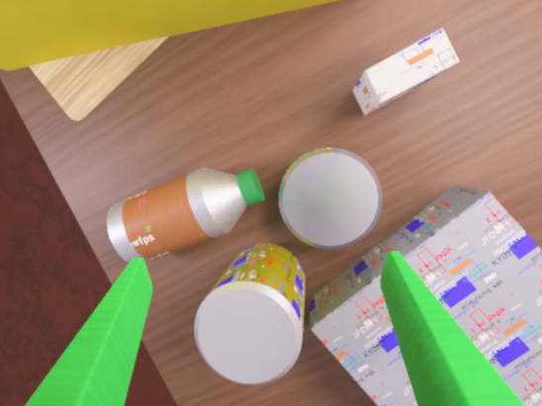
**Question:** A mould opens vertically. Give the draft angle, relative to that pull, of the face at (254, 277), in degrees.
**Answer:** 1°

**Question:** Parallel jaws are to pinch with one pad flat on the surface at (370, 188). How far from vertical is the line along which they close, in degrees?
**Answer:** 0°

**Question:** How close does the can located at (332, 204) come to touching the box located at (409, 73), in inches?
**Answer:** 1.4 in

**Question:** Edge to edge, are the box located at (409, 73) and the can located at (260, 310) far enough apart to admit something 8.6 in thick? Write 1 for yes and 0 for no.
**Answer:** 0

